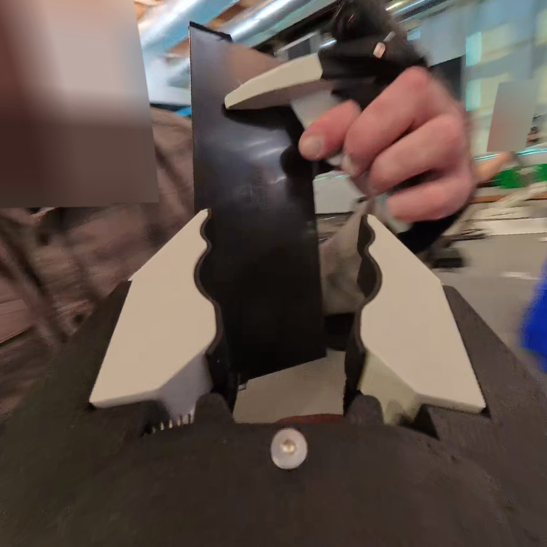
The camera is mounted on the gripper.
Prompt: What's the depth of the spot at 14,393 in this frame?
Response: 29.1 centimeters

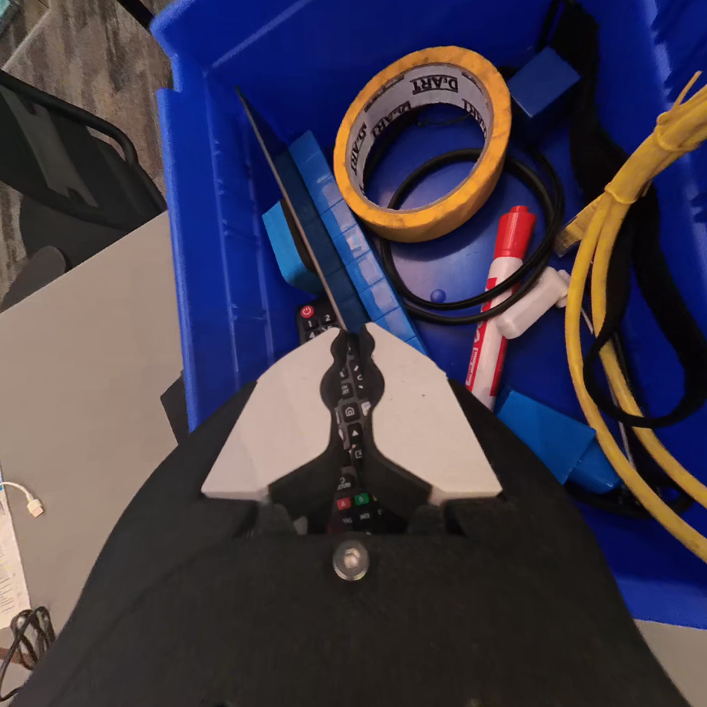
Prompt: What's the depth of the spot at 692,29 in this frame?
Response: 9.8 centimeters

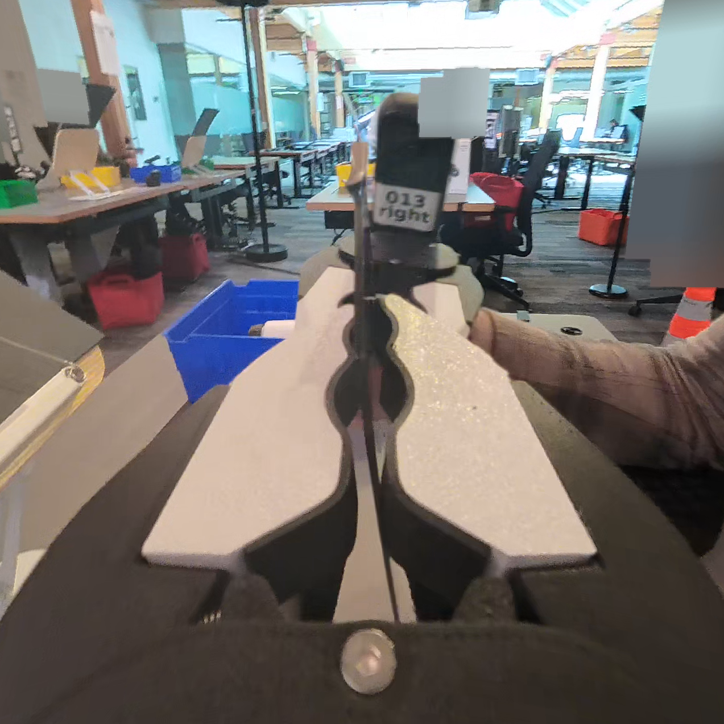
Prompt: What's the depth of the spot at 187,721 in this frame?
Response: 4.7 centimeters

